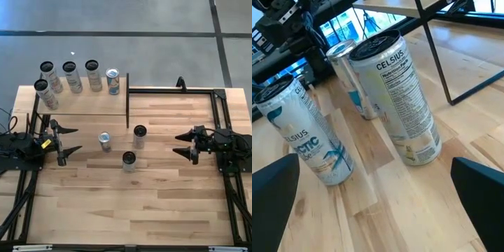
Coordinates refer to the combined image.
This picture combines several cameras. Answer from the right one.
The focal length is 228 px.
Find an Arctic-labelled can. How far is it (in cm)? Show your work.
Pixel: (306, 133)
Edge pixels: (290, 145), (323, 117)
Apparent size = sqrt((323 - 290)**2 + (145 - 117)**2) = 43 px
True size ~ 5.3 cm
Distance = focal length * true size / apparent size = 228 * 5.3 / 43 = 28.1 cm
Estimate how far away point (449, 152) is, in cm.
28.2
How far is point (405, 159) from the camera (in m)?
0.287
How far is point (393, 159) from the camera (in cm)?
31.6
